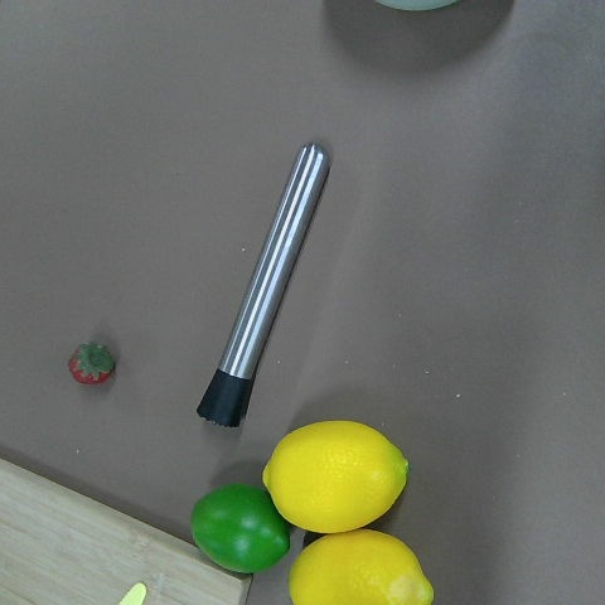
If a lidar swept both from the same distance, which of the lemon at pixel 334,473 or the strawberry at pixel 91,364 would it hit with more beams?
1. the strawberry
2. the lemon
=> 2.
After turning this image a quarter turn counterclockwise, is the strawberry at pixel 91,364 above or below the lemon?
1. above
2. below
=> 2.
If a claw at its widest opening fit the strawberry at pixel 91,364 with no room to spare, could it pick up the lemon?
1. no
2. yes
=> 1.
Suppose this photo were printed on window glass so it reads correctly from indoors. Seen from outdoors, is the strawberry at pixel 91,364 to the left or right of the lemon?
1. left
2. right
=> 2.
